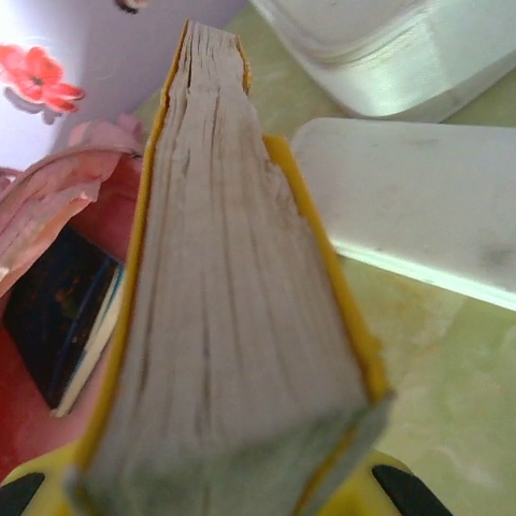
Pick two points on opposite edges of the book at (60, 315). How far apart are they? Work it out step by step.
Actual size ≈ 12.6 cm
Edge pixels: (29, 371), (99, 249)
Size in pixels = √((99 − 29)² + (371 − 249)²) = 141 px
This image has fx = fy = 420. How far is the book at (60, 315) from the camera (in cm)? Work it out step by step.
Distance from the camera = focal length × actual size / size in pixels = 420 × 12.6 / 141 = 37.5 cm
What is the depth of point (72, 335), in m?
0.339
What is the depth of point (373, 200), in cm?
25.3
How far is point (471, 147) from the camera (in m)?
0.227
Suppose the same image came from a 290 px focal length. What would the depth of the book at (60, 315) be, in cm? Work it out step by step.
Distance from the camera = focal length × actual size / size in pixels = 290 × 12.6 / 141 = 25.9 cm
